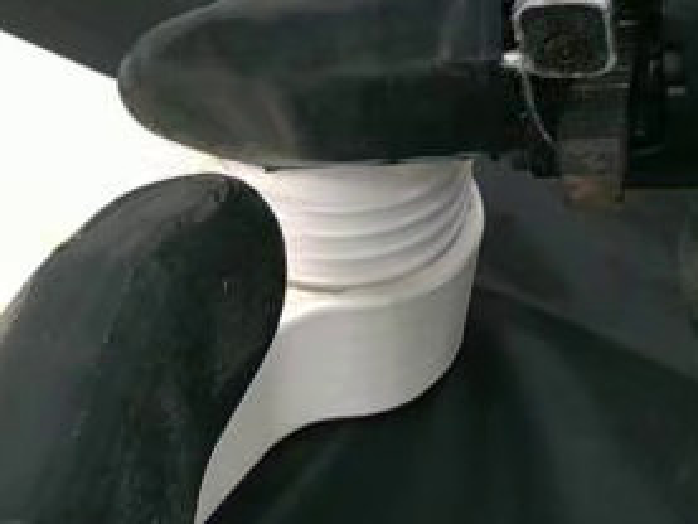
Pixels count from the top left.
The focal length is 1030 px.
- measured depth of the spot at (268, 11): 0.138m.
- dist the spot at (268, 11) to the spot at (311, 459): 0.115m.
- the spot at (626, 449) z distance from camera: 0.223m.
- estimated 3D distance, the spot at (306, 217) to the spot at (467, 112): 0.053m.
- straight-line distance the spot at (200, 288) to the spot at (626, 449): 0.162m.
